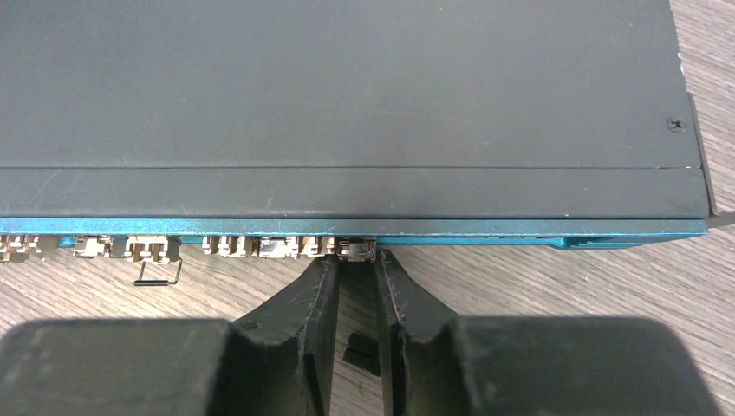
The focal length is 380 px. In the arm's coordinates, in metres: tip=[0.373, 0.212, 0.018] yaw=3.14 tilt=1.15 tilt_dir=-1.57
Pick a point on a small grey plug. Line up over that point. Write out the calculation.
Small grey plug: pixel (356, 250)
Where the gripper would land: (355, 258)
Error right in the picture: about 0.001 m
Error up in the picture: about -0.002 m
Picture right, in the arm's axes = (cos(yaw), sin(yaw)) = (cos(3.14), sin(3.14)) = (-1.000, 0.002)
Picture up, in the arm's axes = (-sin(yaw), cos(yaw)) = (-0.002, -1.000)
Move = error right * picture right + error up * picture up = 0.001 * (-1.000, 0.002) + (-0.002) * (-0.002, -1.000) = (-0.001, 0.002) m
Target = tip + move = (0.373, 0.212) + (-0.001, 0.002) = (0.372, 0.214) m
Length of the move = sqrt((-0.001)^2 + 0.002^2) = 0.002 m
Lined up before the move (within 0.02 m)? 0.002 < 0.02, so yes
